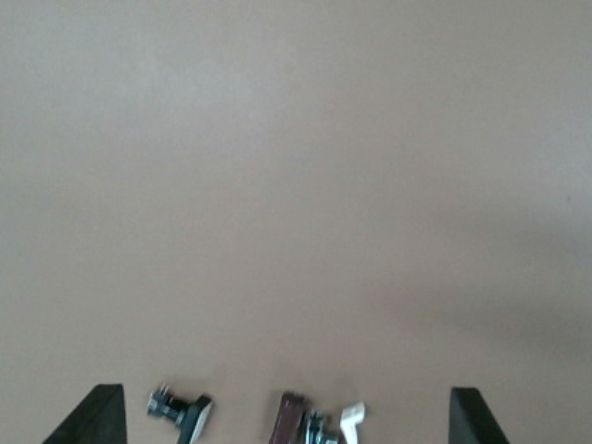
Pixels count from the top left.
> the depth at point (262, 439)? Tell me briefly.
The camera sees point (262, 439) at a depth of 24.2 inches.
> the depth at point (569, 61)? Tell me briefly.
The camera sees point (569, 61) at a depth of 20.6 inches.
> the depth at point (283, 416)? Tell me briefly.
The camera sees point (283, 416) at a depth of 23.0 inches.
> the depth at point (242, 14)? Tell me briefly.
The camera sees point (242, 14) at a depth of 21.7 inches.
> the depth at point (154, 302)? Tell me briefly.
The camera sees point (154, 302) at a depth of 23.8 inches.
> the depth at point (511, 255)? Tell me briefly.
The camera sees point (511, 255) at a depth of 21.9 inches.
